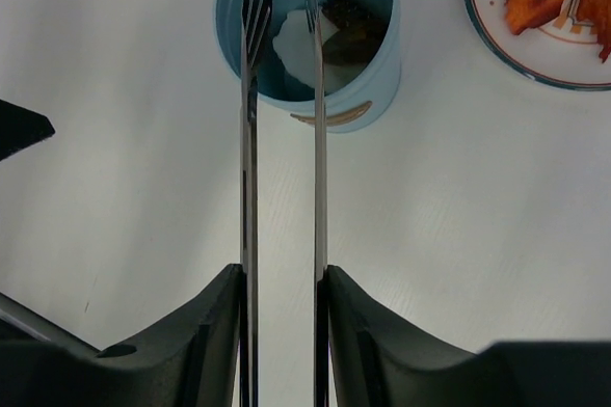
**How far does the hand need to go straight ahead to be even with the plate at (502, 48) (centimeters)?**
Approximately 22.6 cm.

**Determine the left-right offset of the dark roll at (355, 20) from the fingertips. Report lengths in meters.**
0.052 m right or so.

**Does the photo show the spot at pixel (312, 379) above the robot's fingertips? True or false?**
False.

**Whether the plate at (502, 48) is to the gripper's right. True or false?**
True

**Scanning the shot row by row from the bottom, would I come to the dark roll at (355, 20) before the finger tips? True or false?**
False.

